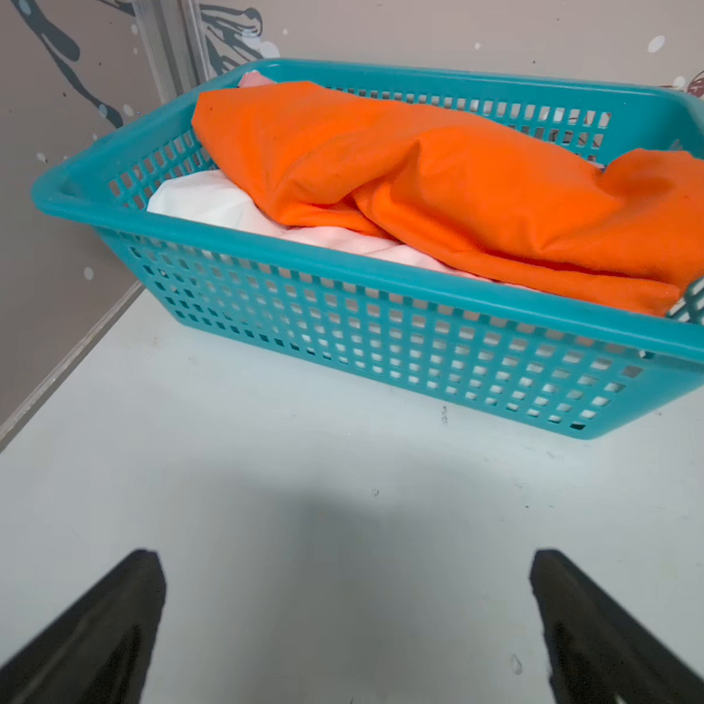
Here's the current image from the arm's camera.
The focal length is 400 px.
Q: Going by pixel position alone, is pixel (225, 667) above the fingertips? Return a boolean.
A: False
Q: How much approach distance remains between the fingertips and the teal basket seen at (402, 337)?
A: 11.2 centimeters
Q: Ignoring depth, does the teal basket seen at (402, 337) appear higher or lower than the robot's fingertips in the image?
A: Higher
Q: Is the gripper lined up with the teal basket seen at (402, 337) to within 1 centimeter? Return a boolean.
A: False
